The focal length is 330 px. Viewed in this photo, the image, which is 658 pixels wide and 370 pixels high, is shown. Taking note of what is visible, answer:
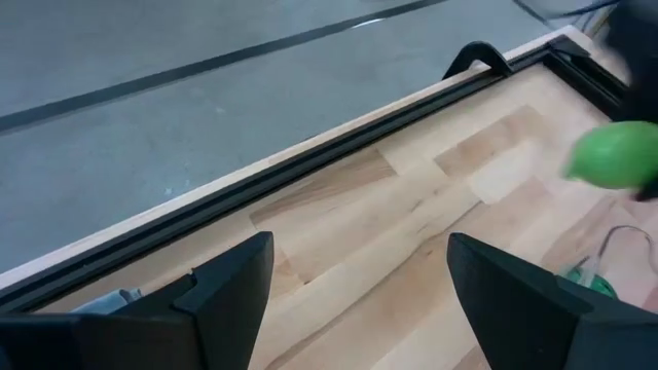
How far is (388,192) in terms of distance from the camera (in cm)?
37.2

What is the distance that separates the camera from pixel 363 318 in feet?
0.975

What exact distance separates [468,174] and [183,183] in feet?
3.582

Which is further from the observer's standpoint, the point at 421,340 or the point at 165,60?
the point at 165,60

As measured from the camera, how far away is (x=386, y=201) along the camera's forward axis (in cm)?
36.5

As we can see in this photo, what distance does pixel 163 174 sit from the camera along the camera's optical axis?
1.237m

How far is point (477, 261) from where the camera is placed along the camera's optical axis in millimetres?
88

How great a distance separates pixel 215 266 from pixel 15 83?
5.976 ft

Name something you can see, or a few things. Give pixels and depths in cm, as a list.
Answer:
- black frame rail (307,169): 35.8 cm

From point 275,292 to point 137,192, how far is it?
109.9 cm

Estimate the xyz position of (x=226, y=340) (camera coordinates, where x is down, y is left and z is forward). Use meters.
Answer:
(0.032, 0.022, 0.070)

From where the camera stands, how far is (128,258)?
0.922ft

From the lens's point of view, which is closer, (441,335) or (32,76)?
(441,335)

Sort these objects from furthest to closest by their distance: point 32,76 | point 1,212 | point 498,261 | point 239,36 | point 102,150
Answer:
1. point 239,36
2. point 32,76
3. point 102,150
4. point 1,212
5. point 498,261

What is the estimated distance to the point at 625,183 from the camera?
9.31 inches

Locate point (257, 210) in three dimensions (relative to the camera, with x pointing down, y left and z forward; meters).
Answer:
(0.022, 0.074, 0.331)

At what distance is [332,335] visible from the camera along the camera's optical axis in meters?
0.285

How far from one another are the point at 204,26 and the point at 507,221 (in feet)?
6.000
